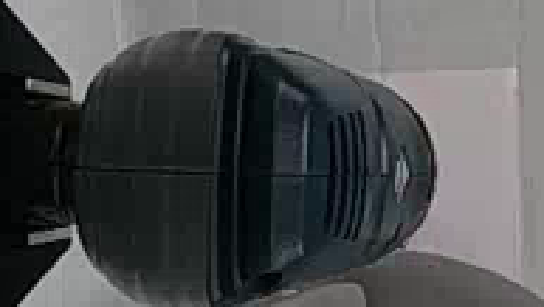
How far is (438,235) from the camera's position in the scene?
396 millimetres

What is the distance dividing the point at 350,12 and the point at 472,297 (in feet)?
2.38

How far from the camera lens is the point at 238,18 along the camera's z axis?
97.5cm

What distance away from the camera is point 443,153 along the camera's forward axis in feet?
1.29

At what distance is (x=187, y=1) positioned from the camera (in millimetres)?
975

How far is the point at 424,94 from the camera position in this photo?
0.39m

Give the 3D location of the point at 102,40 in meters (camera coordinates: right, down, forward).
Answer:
(-0.233, -0.156, 0.862)

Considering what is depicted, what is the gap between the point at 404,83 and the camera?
391mm

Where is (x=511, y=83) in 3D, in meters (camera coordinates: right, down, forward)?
(0.157, -0.046, 0.389)

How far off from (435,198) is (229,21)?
652 millimetres

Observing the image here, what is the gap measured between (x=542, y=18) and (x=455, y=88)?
26.57 inches

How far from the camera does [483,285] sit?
310 millimetres

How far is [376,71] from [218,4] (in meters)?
0.27

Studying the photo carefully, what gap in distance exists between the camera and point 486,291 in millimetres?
309

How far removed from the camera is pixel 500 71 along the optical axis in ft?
1.27

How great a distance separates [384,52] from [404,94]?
23.60 inches

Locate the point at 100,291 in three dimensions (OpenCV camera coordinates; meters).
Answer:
(-0.112, 0.091, 0.406)

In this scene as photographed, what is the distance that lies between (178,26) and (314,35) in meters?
0.21
